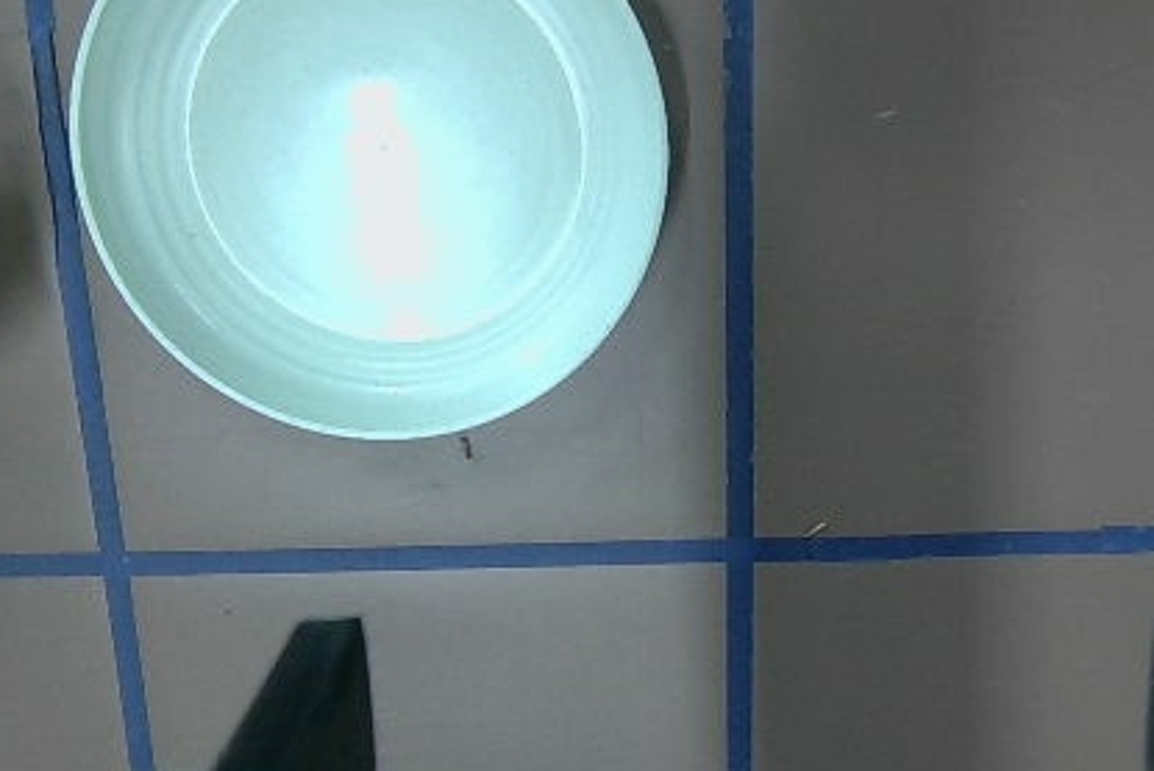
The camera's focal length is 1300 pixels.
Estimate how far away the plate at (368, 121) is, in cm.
42.8
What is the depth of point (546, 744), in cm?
51.5
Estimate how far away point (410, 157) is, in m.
0.447
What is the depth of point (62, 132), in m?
0.451
